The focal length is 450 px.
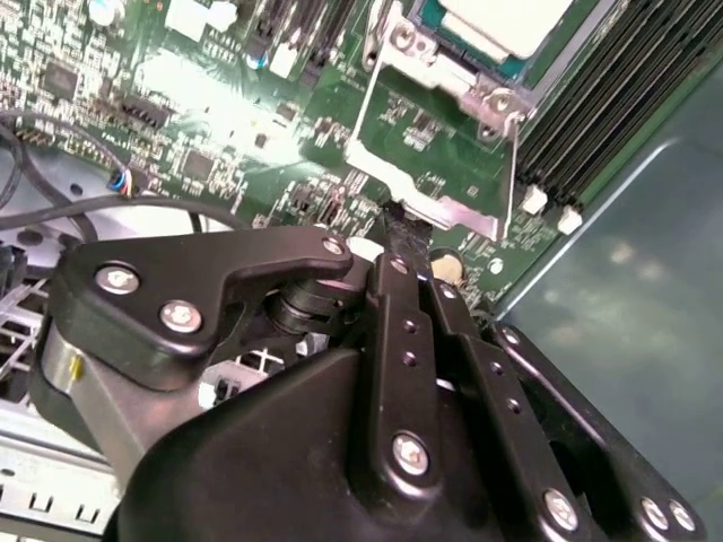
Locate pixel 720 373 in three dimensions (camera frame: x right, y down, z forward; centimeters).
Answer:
(10.7, 3.1, 13.2)

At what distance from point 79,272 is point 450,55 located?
14.8 centimetres

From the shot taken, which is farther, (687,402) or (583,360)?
(583,360)

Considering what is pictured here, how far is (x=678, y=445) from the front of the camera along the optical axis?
0.134 meters

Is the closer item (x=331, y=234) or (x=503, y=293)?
(x=331, y=234)

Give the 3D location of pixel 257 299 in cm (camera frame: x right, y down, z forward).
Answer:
(-2.3, 0.7, 10.1)

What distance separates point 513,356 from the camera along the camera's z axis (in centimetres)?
11.1

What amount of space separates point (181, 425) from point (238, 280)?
0.033 m

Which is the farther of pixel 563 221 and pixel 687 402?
pixel 563 221

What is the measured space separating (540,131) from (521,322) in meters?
0.090

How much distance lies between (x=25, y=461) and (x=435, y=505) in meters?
0.182

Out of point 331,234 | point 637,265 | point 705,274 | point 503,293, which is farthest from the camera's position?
point 503,293

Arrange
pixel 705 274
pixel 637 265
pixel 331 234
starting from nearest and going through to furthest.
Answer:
pixel 331 234 < pixel 705 274 < pixel 637 265

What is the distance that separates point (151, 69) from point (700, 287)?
0.694ft

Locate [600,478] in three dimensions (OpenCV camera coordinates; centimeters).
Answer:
(4.8, 4.2, 8.8)

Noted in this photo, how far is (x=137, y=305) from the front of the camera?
68 millimetres

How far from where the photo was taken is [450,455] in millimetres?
76

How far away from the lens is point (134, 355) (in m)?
0.066

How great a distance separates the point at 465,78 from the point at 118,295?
150 millimetres

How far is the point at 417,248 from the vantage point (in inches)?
5.72

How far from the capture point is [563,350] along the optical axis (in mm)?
189

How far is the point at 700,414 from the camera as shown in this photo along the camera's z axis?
0.132 m

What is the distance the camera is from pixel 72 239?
8.98 inches
